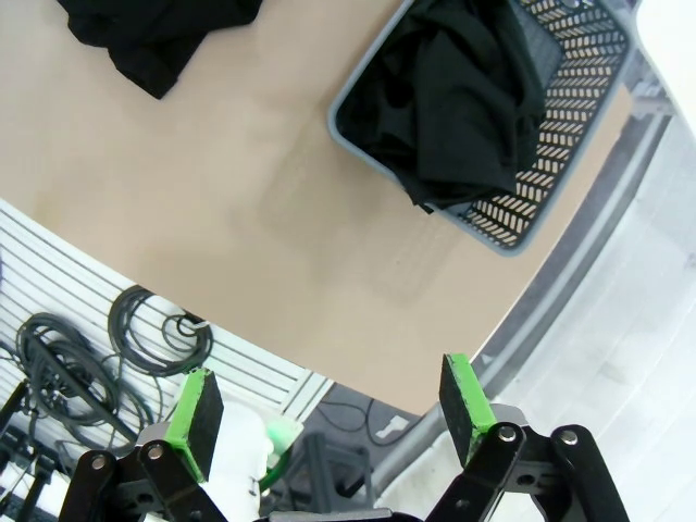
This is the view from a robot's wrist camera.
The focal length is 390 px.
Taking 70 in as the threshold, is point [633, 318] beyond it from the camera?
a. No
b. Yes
a
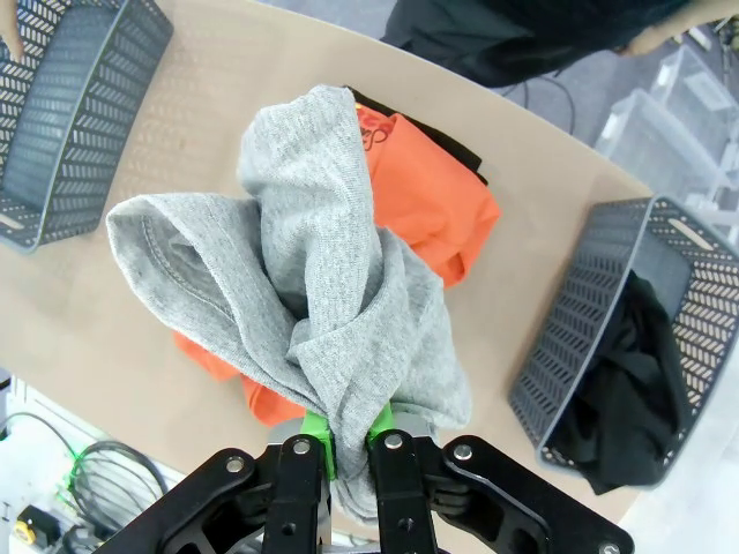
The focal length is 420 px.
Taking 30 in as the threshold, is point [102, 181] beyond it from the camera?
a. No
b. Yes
a
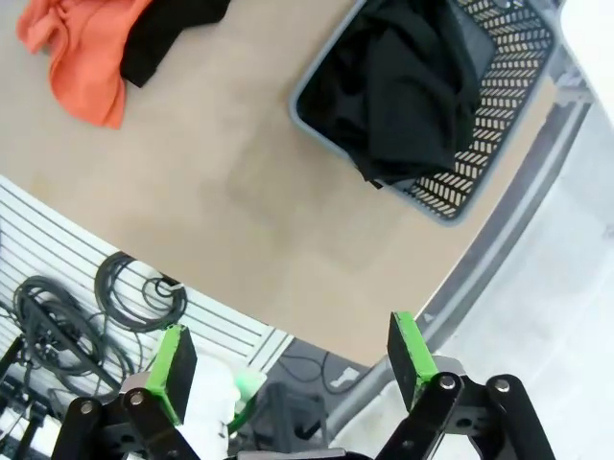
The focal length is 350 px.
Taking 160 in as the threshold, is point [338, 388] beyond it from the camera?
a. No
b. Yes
a
